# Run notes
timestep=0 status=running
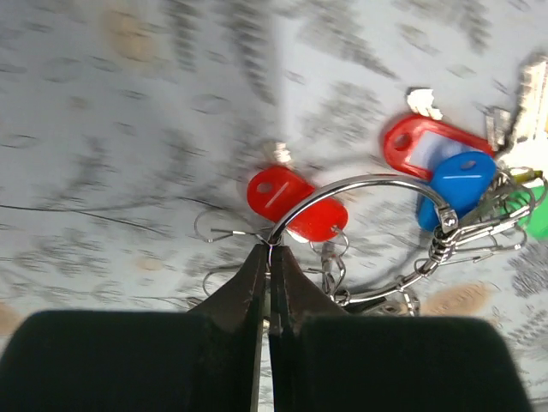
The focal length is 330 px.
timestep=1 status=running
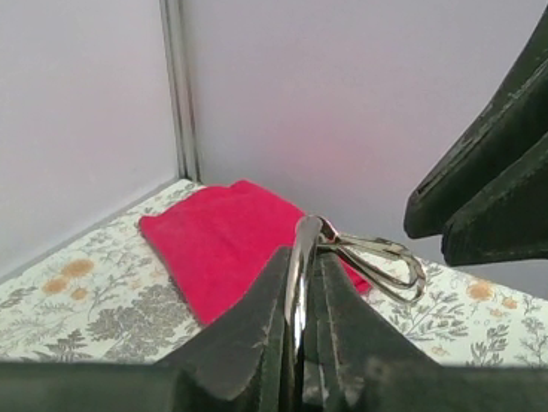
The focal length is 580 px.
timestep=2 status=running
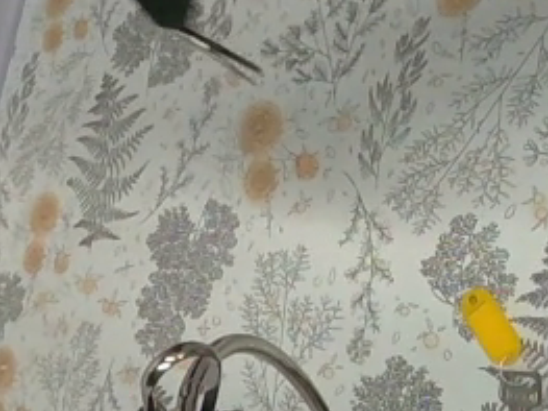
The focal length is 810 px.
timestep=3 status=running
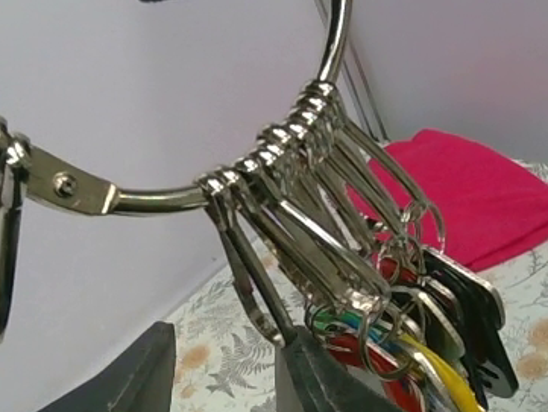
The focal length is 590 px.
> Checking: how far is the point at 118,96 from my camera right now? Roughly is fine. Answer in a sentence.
The point at 118,96 has a depth from the camera of 0.78 meters.
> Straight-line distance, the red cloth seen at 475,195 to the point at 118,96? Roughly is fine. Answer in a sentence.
The red cloth seen at 475,195 and the point at 118,96 are 0.47 meters apart.
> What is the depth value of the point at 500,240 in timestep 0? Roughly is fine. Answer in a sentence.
The estimated depth of the point at 500,240 in timestep 0 from the camera is 0.17 meters.
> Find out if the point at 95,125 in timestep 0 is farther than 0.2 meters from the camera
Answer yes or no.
no
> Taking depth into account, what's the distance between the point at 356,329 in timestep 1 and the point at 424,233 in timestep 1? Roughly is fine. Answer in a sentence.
The estimated distance from the point at 424,233 in timestep 1 to the point at 356,329 in timestep 1 is 0.08 meters.
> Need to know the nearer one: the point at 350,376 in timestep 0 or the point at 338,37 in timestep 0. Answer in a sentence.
Between the point at 350,376 in timestep 0 and the point at 338,37 in timestep 0, the one that comes first in depth is the point at 350,376 in timestep 0.
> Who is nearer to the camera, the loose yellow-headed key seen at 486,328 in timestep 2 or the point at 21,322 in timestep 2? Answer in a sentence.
Between the loose yellow-headed key seen at 486,328 in timestep 2 and the point at 21,322 in timestep 2, the one more in the foreground is the loose yellow-headed key seen at 486,328 in timestep 2.
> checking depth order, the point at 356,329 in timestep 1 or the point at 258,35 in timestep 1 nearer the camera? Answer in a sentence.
Depth-wise, of the point at 356,329 in timestep 1 and the point at 258,35 in timestep 1, the nearer is the point at 356,329 in timestep 1.
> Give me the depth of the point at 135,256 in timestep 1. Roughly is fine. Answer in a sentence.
The point at 135,256 in timestep 1 sits 0.79 meters from the camera.
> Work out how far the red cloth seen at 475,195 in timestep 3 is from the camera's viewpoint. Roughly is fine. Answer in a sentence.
The distance between the camera and the red cloth seen at 475,195 in timestep 3 comes out to 0.75 meters.
